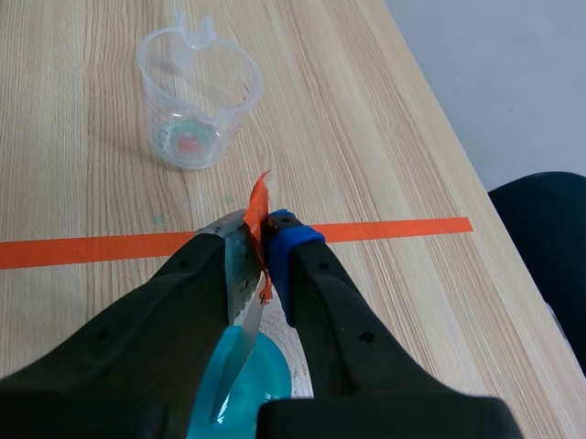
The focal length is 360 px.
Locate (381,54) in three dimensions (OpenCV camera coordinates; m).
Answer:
(0.131, -0.258, 0.564)

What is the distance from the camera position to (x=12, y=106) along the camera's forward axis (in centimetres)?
29.3

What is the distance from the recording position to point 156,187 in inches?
12.15

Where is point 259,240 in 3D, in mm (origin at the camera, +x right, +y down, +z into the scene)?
(-13, 7, 117)

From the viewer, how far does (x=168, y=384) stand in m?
0.075

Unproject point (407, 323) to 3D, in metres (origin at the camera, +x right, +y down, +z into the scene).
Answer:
(0.107, 0.104, 0.348)

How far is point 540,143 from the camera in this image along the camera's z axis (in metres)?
0.915

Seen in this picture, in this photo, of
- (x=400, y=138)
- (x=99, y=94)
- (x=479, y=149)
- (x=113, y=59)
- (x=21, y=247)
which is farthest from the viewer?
(x=479, y=149)

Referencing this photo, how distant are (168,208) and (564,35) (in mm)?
870

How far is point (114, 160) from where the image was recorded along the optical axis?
305 mm

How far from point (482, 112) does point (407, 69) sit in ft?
1.498

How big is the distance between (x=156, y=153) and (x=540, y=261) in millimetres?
513

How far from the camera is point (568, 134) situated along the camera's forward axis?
870 mm

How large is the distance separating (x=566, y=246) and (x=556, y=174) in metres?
0.103

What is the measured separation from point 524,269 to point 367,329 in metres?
0.482

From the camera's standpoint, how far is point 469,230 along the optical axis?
1.475 feet

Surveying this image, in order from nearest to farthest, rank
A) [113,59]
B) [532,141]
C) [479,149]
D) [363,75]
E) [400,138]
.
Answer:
[113,59] → [400,138] → [363,75] → [532,141] → [479,149]

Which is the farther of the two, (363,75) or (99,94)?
(363,75)

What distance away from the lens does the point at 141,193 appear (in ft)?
0.989

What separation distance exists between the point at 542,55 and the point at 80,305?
96.0 cm

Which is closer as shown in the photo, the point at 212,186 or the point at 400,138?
the point at 212,186

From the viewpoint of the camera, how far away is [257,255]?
12.1 centimetres

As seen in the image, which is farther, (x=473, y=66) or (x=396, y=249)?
(x=473, y=66)
